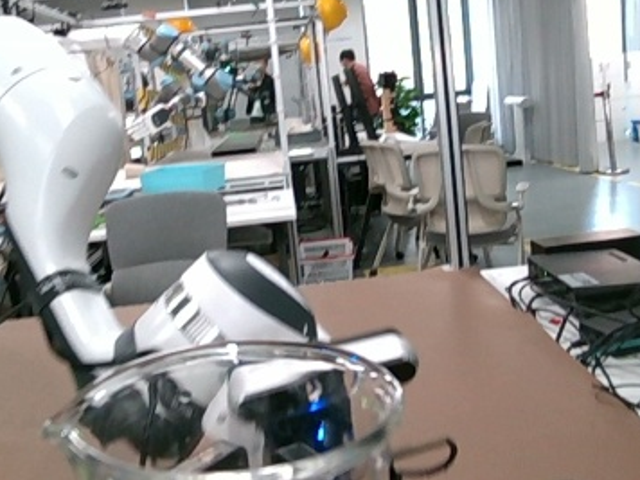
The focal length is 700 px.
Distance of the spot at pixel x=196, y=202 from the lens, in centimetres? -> 249.5 centimetres.
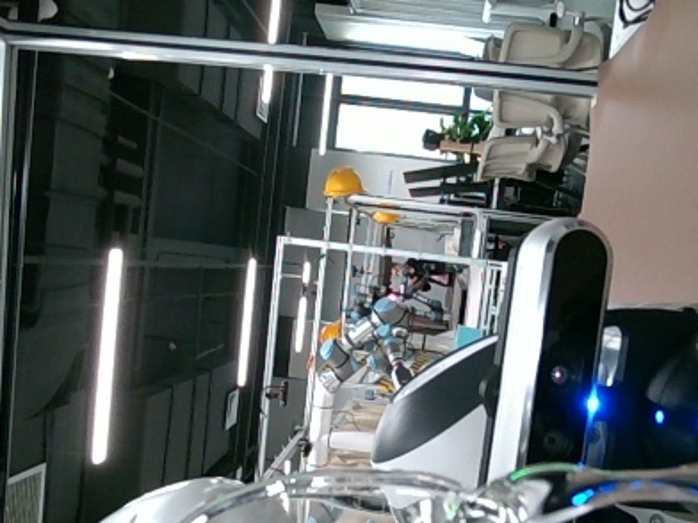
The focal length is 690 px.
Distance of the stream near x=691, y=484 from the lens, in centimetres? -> 16.9 centimetres.
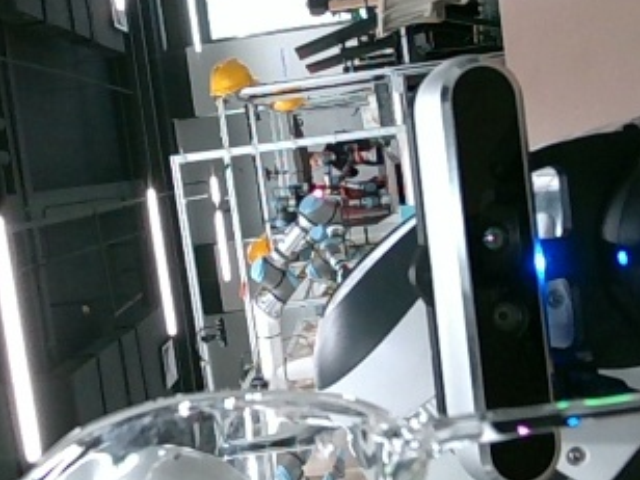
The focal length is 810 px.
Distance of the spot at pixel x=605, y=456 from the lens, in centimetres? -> 26.9 centimetres.
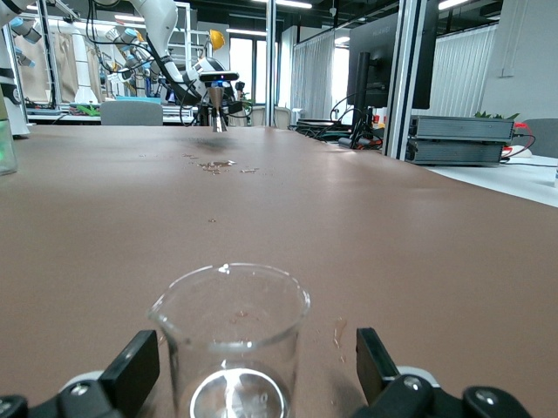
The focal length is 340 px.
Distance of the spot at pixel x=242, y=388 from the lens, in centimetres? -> 15.0 centimetres.
